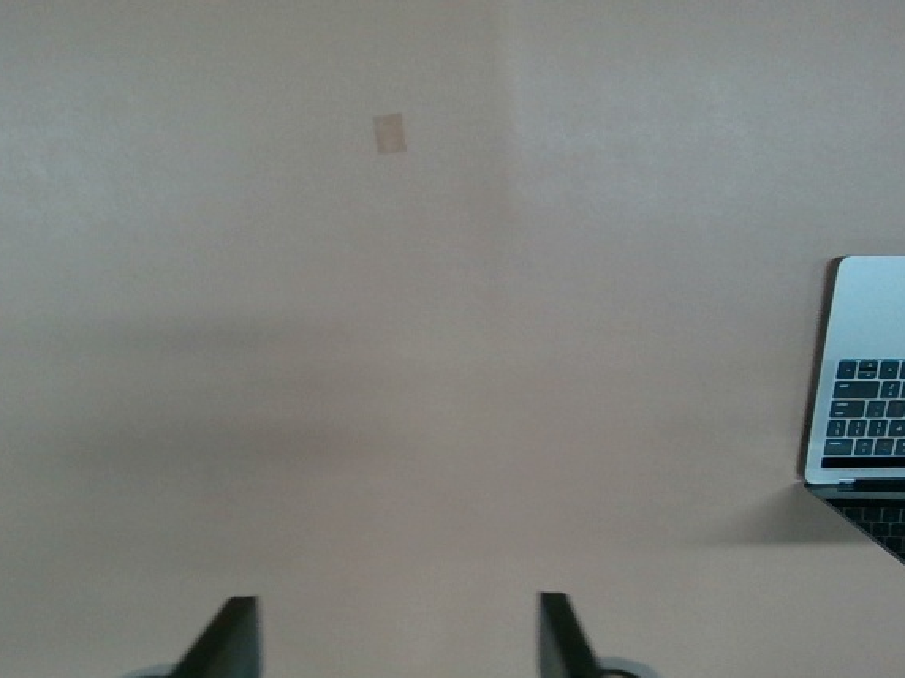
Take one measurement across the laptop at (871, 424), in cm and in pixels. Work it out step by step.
True size ≈ 23.7 cm
Endpoints: (871, 256), (871, 536)
Size in pixels = 536 - 256 = 280 px
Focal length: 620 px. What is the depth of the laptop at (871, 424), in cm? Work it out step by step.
Depth = focal length × true size / size in pixels = 620 × 23.7 / 280 = 52.5 cm
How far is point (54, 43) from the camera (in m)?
0.48
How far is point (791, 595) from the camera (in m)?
0.61
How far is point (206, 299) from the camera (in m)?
0.54
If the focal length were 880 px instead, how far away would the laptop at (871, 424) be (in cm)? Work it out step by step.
Depth = focal length × true size / size in pixels = 880 × 23.7 / 280 = 74.5 cm
